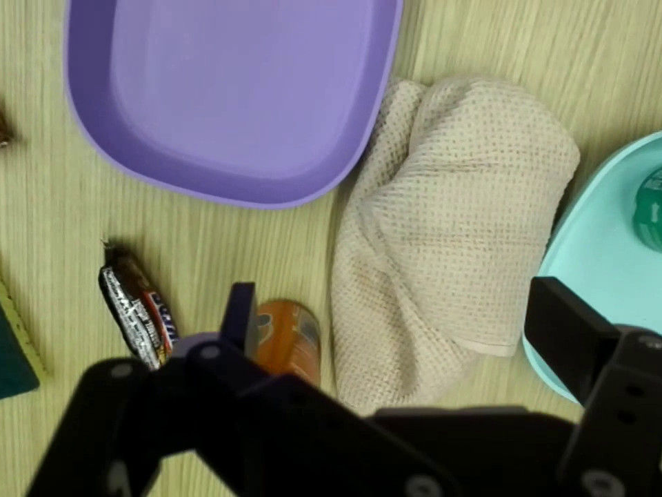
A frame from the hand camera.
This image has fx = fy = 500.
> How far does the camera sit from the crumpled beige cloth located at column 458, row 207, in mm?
268
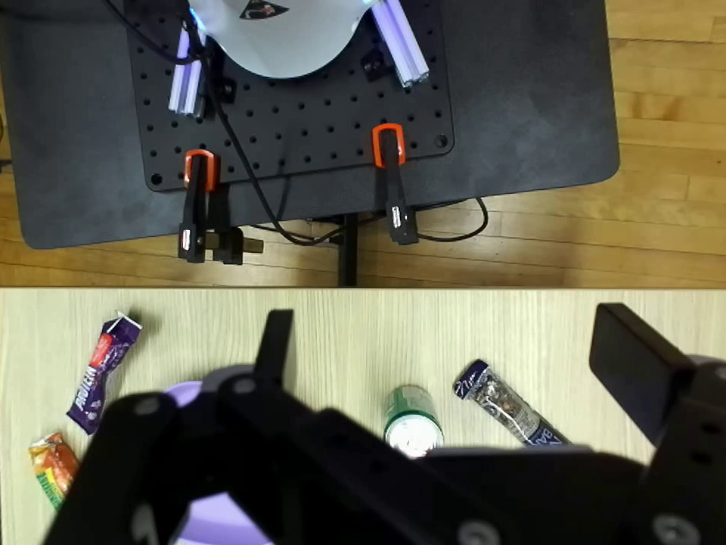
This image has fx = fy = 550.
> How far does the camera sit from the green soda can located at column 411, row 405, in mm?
533
